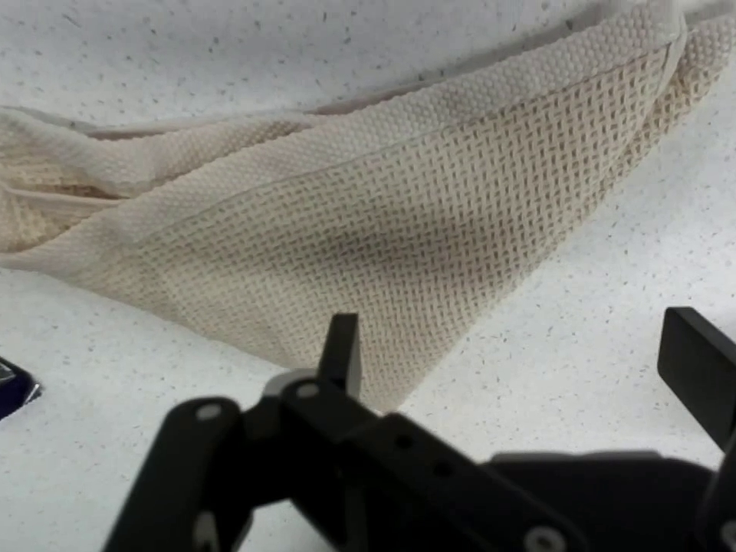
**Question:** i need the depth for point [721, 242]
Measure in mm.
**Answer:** 260 mm.

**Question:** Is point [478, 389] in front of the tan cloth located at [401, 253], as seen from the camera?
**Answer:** No.

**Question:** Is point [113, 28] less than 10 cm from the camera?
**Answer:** No.

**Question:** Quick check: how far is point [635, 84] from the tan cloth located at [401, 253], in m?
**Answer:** 0.11 m.

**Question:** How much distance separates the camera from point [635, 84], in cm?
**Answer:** 20 cm.

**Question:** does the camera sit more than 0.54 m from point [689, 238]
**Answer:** No.

